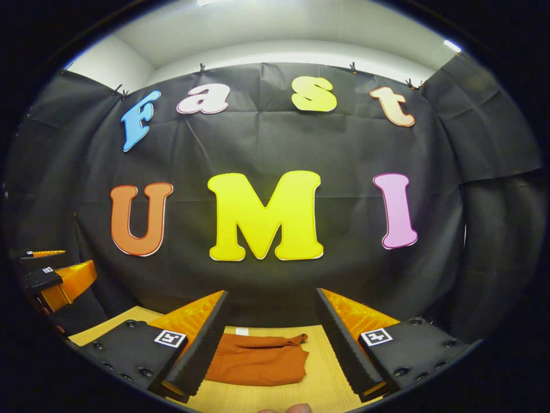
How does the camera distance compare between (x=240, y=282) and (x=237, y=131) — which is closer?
(x=240, y=282)

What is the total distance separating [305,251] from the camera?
0.536 meters

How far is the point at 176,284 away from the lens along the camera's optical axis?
513 mm

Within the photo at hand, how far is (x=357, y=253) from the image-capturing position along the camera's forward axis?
1.760 ft

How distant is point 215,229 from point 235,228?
0.065 meters

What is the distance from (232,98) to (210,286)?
0.801 metres

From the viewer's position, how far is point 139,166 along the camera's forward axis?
0.538 metres

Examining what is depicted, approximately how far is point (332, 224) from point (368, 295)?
1.132ft

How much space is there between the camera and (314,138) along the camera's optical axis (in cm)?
59.9

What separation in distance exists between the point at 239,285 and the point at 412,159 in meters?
0.842

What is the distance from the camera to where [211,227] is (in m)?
0.543

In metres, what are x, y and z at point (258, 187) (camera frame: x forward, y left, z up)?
(0.563, 0.050, 0.066)

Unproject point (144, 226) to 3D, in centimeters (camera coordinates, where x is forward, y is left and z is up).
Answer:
(52.0, 45.5, -7.5)

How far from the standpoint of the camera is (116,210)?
20.09 inches

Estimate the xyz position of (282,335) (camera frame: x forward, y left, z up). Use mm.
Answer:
(498, -29, -519)

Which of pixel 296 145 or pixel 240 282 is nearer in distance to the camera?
pixel 240 282

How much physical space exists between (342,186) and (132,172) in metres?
0.772

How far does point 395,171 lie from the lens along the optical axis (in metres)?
0.572

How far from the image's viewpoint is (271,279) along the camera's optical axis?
0.524 metres

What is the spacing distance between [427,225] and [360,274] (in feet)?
1.173
